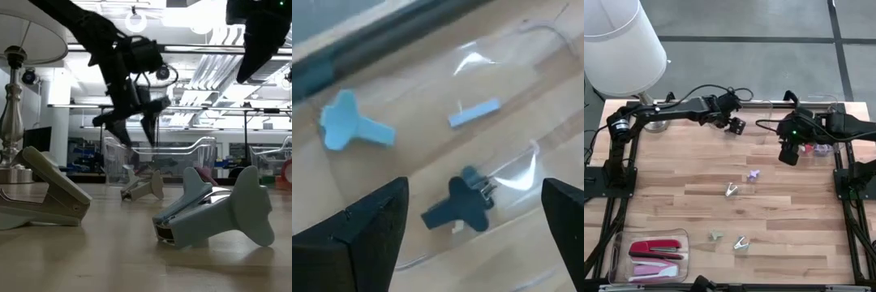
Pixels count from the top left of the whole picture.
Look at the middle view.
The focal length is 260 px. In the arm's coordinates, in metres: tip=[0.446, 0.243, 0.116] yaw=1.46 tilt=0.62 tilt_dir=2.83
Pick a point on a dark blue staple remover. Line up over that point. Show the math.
Dark blue staple remover: pixel (462, 204)
Where the gripper would land: (455, 202)
Offset right in the image ≈ 0.005 m
Offset up in the image ≈ 0.000 m
Image right, in the arm's axes = (cos(yaw), sin(yaw)) = (cos(1.46), sin(1.46)) = (0.111, 0.994)
Image up, in the arm's axes = (-sin(yaw), cos(yaw)) = (-0.994, 0.111)
Move = offset right × image right + offset up × image up = 0.005 × (0.111, 0.994) + 0.000 × (-0.994, 0.111) = (0.001, 0.005) m
Target = tip + move = (0.446, 0.243) + (0.001, 0.005) = (0.447, 0.248) m
Distance to move = √(0.001² + 0.005²) = 0.005 m
Lined up to begin with (within 0.02 m)? 0.005 < 0.02, so yes
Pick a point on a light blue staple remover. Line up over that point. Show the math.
Light blue staple remover: pixel (353, 128)
Where the gripper would land: (455, 202)
Offset right in the image ≈ -0.066 m
Offset up in the image ≈ 0.047 m
Image right, in the arm's axes = (cos(yaw), sin(yaw)) = (cos(1.46), sin(1.46)) = (0.111, 0.994)
Image up, in the arm's axes = (-sin(yaw), cos(yaw)) = (-0.994, 0.111)
Move = offset right × image right + offset up × image up = -0.066 × (0.111, 0.994) + 0.047 × (-0.994, 0.111) = (-0.054, -0.060) m
Target = tip + move = (0.446, 0.243) + (-0.054, -0.060) = (0.392, 0.183) m
Distance to move = √((-0.054)² + (-0.060)²) = 0.081 m
Lined up to begin with (within 0.02 m)? 0.081 ≥ 0.02, so no
